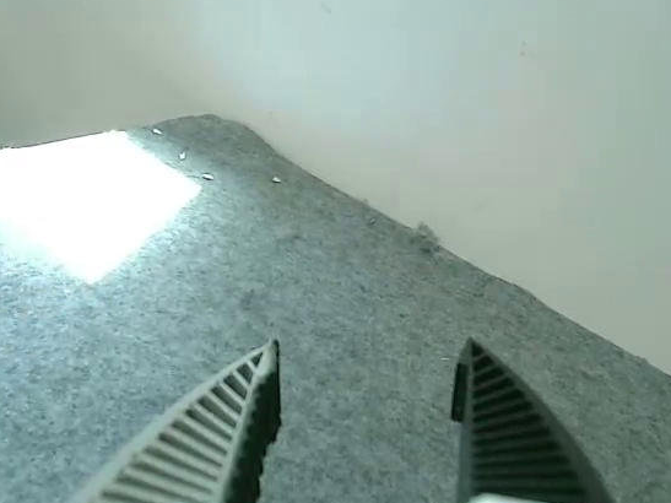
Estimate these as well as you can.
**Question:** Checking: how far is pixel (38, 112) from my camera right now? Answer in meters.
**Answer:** 0.832 m.

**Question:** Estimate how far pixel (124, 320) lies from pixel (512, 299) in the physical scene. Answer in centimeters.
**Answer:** 33.4 cm.

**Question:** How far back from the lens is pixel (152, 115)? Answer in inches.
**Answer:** 27.6 in.

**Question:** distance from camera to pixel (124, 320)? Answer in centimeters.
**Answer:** 32.0 cm.

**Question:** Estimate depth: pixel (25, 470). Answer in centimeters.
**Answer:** 23.2 cm.

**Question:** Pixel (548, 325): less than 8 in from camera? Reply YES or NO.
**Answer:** NO.

